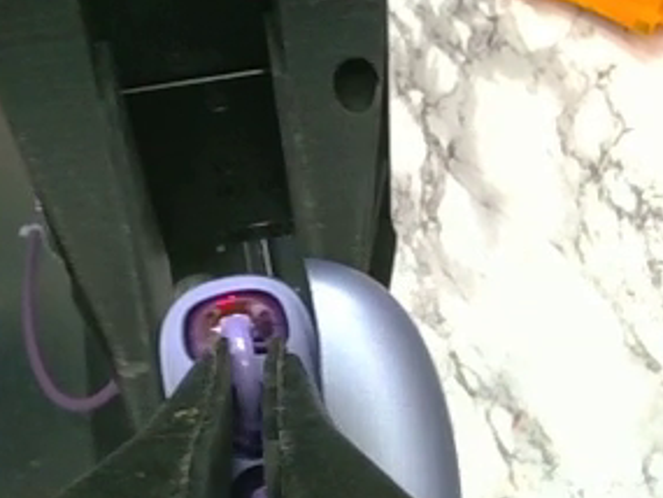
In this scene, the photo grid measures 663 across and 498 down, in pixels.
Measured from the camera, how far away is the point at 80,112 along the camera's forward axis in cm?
15.6

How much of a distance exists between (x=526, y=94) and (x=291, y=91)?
1.606ft

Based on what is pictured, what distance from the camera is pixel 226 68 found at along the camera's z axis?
0.181m

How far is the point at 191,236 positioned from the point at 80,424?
394 mm

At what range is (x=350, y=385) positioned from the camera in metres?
0.144

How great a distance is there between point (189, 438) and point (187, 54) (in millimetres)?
96

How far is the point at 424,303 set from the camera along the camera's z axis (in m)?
0.560

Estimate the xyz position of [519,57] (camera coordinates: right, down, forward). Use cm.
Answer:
(13.0, -13.3, 63.8)

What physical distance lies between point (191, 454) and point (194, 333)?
0.192 ft

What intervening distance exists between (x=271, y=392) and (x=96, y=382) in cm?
47.4

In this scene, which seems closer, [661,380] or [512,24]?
[661,380]

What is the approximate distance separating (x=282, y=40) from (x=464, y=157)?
0.461 metres

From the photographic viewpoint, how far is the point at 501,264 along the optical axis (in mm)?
563

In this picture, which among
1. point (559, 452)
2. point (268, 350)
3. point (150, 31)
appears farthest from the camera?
point (559, 452)

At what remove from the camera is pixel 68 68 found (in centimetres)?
15.4

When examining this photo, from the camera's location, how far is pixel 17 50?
15.1cm

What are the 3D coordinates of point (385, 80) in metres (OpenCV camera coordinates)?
(0.009, -0.030, 0.163)

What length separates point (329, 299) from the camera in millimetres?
149

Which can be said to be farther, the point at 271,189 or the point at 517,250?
the point at 517,250

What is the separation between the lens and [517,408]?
0.518 meters

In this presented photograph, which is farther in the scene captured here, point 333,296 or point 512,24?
point 512,24

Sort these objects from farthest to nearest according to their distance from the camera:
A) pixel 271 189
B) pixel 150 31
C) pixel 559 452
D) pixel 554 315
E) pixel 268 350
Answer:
1. pixel 554 315
2. pixel 559 452
3. pixel 271 189
4. pixel 150 31
5. pixel 268 350

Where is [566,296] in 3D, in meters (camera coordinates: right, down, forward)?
(0.138, 0.028, 0.545)
